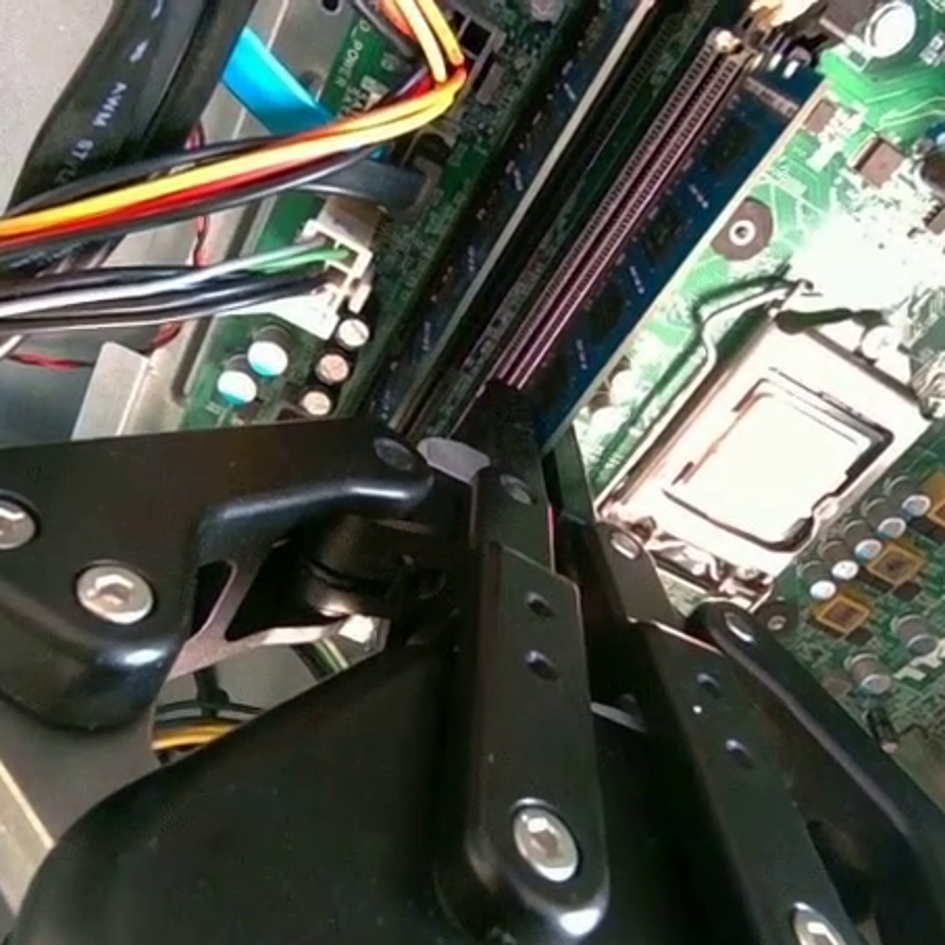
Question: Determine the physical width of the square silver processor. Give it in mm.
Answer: 55 mm

